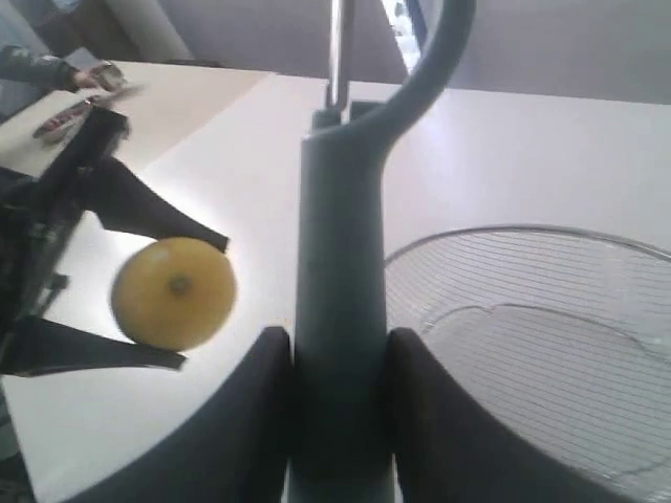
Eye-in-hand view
> The lemon — depth (centimetres)? Answer in a sentence.
From where the picture was taken, the lemon is about 21.8cm away.
> What would you say the width of the lemon is (centimetres)? Answer in a sentence.
Side to side, the width of the lemon is about 5.2cm.
